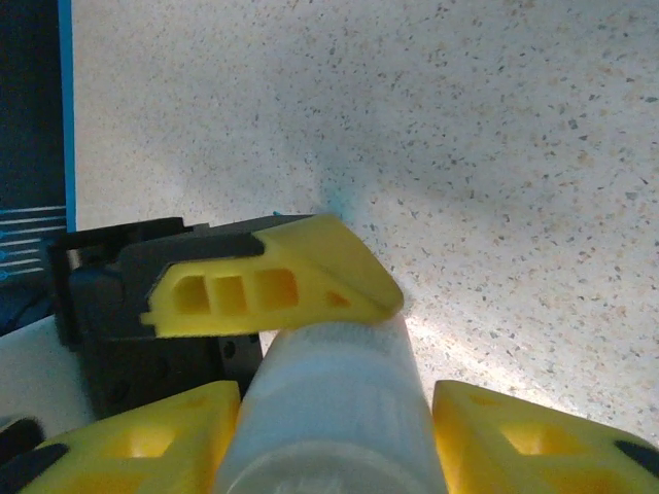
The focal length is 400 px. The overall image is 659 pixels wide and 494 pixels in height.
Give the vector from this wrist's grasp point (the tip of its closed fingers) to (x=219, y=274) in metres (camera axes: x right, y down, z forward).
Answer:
(-0.029, -0.029, 0.009)

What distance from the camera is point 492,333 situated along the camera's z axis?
22.2 centimetres

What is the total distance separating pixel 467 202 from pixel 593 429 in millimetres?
167

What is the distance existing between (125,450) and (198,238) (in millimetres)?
49

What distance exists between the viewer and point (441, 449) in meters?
0.088

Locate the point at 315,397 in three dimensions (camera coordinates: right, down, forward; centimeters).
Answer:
(-0.3, 2.7, 7.4)

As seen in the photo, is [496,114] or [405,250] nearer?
[496,114]

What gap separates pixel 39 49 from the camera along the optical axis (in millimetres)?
568

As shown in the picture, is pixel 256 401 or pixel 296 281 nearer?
pixel 256 401

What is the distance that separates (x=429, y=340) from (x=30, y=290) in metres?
0.731

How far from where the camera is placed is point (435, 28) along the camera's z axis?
0.217 metres

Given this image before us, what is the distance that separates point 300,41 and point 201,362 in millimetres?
230

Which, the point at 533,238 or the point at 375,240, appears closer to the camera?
the point at 533,238

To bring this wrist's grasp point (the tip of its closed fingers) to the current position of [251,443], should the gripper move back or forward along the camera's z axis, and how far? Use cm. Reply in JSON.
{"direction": "back", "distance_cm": 2.5}

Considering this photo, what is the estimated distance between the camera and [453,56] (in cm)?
21.2

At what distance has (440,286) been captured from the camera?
0.239 metres

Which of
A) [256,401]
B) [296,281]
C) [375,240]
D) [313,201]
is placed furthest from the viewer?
[313,201]

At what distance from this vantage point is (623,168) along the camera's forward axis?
173 mm

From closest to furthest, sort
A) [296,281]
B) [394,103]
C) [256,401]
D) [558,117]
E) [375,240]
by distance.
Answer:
[256,401], [296,281], [558,117], [394,103], [375,240]

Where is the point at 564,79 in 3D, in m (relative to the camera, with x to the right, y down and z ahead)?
(0.107, -0.078, 0.182)

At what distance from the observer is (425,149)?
231 mm

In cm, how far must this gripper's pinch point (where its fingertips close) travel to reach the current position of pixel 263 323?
2.6

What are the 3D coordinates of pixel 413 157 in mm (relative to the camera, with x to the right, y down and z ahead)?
(48, -55, 237)

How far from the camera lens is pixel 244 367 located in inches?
6.45

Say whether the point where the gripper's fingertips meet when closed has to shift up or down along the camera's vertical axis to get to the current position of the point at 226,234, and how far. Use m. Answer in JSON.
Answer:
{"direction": "up", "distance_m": 0.039}

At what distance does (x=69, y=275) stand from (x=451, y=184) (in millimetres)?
185

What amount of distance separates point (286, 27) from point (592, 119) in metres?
0.209
